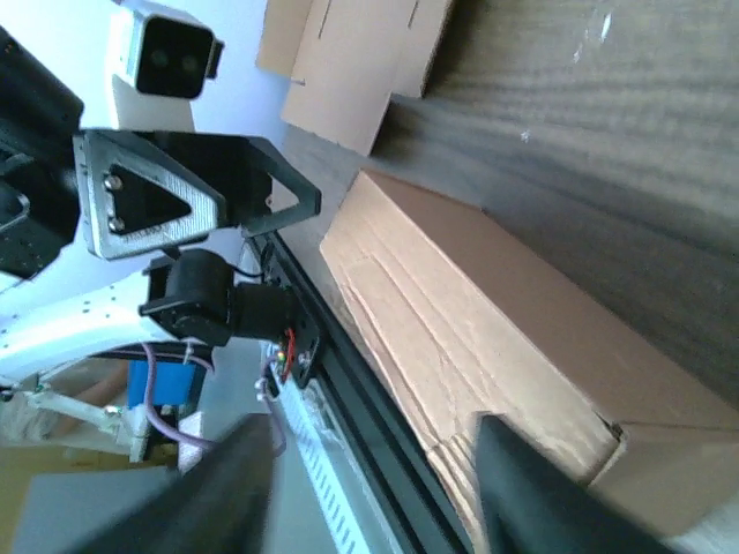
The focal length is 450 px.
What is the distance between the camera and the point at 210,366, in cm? roughly 80.9 cm
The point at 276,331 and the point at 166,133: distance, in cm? roughly 27.9 cm
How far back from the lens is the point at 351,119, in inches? roughly 18.5 in
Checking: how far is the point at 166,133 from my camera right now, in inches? roughly 9.9 in
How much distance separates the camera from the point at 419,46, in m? roughly 0.379 m
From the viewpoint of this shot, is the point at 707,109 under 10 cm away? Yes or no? no
